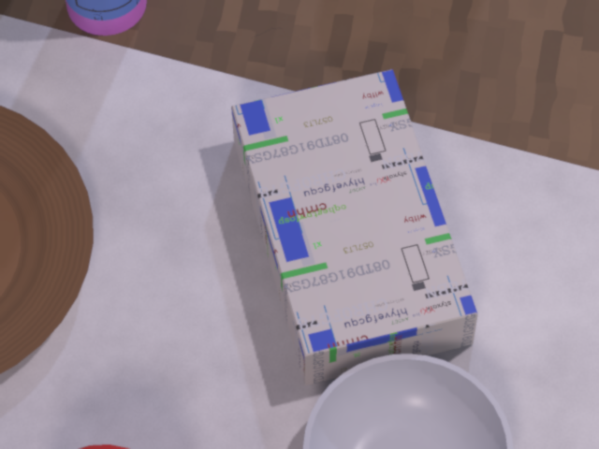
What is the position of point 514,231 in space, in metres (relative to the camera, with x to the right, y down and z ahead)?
(0.119, 0.004, 1.027)

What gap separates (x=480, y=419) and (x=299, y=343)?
0.329ft

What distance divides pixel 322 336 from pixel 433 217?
0.092 metres

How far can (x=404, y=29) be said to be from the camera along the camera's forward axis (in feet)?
3.592

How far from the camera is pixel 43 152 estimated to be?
3.412ft

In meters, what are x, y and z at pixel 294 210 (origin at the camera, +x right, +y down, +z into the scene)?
(-0.003, -0.007, 0.991)

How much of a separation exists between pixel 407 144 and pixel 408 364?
0.415ft

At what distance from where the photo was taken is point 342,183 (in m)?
0.999

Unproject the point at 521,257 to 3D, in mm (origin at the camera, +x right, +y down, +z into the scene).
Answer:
(122, 18, 1019)

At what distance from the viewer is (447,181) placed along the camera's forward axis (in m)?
1.043

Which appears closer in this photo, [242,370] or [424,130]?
[242,370]

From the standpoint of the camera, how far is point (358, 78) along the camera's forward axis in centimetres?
103.3

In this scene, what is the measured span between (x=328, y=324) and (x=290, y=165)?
0.321 feet

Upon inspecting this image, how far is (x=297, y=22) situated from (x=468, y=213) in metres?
0.162

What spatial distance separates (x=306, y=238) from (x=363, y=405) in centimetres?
9.3

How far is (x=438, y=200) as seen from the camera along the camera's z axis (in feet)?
3.402

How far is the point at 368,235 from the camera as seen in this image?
38.73 inches

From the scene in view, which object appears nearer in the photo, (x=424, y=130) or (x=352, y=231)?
(x=352, y=231)

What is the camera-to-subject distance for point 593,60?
108.3cm

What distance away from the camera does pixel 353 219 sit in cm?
98.9
